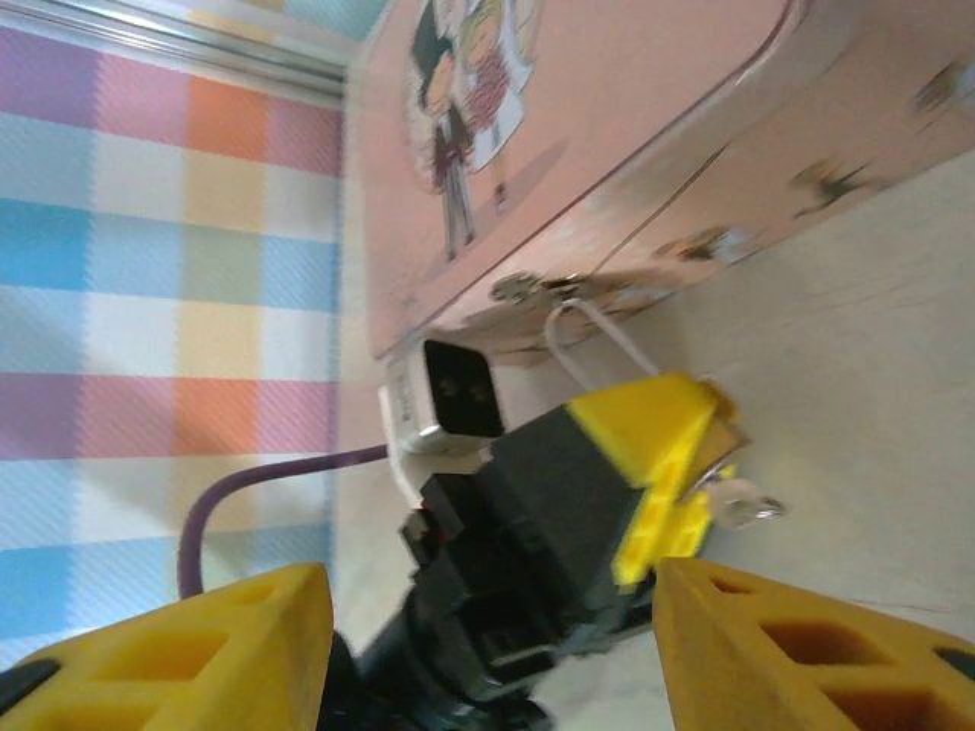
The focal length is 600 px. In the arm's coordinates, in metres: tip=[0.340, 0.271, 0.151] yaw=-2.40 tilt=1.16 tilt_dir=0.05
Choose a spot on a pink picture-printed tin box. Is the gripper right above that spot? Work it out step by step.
Pink picture-printed tin box: pixel (620, 148)
Where the gripper would land: (939, 535)
Offset right in the image: about -0.018 m
Offset up in the image: about 0.098 m
Image right, in the arm's axes = (cos(yaw), sin(yaw)) = (cos(-2.40), sin(-2.40)) = (-0.737, -0.675)
Image up, in the arm's axes = (-sin(yaw), cos(yaw)) = (0.675, -0.737)
Move = offset right * image right + offset up * image up = -0.018 * (-0.737, -0.675) + 0.098 * (0.675, -0.737) = (0.079, -0.060) m
Target = tip + move = (0.340, 0.271) + (0.079, -0.060) = (0.419, 0.211) m
Distance to move = sqrt(0.079^2 + (-0.060)^2) = 0.099 m
Lined up (within 0.02 m)? 0.099 >= 0.02, so no
